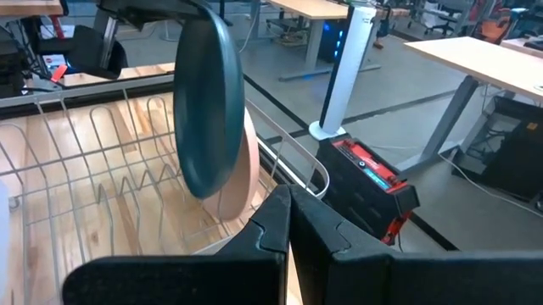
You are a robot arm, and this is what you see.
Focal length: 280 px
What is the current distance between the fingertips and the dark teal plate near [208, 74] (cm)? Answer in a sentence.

Distance from the claw tips to the dark teal plate near [208, 74] is estimated at 23.7cm.

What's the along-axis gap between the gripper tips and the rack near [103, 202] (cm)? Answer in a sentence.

Ignoring sideways offset, the rack near [103, 202] is ahead of the fingertips along the tool axis by 25.6cm.

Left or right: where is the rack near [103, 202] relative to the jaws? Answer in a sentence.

Horizontally, the rack near [103, 202] is offset from the gripper to the left.

